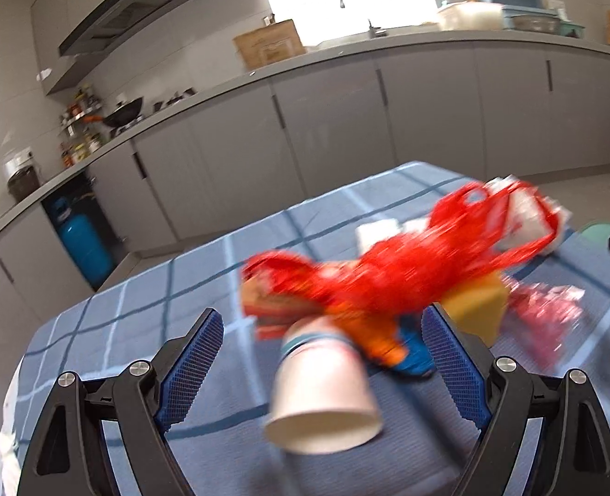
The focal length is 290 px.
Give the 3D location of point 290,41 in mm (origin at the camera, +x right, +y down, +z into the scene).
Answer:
(-92, -1087, 1232)

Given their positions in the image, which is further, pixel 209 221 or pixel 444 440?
pixel 209 221

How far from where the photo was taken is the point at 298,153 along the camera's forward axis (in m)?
1.191

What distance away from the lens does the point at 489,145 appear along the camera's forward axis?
1.022m

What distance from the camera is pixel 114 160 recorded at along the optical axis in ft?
4.269

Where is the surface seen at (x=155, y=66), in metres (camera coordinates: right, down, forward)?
(-1.048, -1.217, 1.473)

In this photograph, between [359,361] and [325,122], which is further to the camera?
[325,122]

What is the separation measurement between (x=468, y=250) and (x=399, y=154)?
110.5 centimetres

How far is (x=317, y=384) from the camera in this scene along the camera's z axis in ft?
0.497

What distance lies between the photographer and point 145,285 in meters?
0.419

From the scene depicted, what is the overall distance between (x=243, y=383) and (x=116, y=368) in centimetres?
19.1

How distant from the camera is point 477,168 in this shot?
1.099 metres

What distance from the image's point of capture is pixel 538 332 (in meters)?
0.151

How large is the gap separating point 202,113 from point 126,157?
1.793 ft

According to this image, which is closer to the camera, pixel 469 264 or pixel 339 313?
pixel 469 264

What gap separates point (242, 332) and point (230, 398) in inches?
2.93

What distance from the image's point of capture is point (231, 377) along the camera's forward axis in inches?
9.34

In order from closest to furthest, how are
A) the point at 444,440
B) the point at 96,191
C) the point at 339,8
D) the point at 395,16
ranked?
1. the point at 444,440
2. the point at 339,8
3. the point at 395,16
4. the point at 96,191

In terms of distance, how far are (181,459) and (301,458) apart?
0.346ft

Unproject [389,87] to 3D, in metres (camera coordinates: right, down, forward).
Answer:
(0.327, -0.632, 0.967)

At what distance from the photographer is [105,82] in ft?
5.049

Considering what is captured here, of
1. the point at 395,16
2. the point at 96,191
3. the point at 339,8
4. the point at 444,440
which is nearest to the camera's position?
the point at 444,440

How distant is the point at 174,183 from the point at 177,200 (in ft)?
0.344
